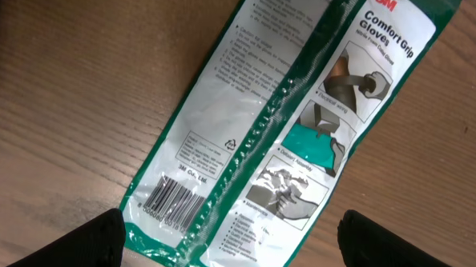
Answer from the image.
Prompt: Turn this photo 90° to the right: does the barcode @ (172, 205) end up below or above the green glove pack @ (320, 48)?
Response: above

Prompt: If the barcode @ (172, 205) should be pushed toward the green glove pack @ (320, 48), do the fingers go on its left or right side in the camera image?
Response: left

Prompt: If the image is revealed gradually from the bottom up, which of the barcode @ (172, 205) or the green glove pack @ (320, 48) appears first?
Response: the barcode

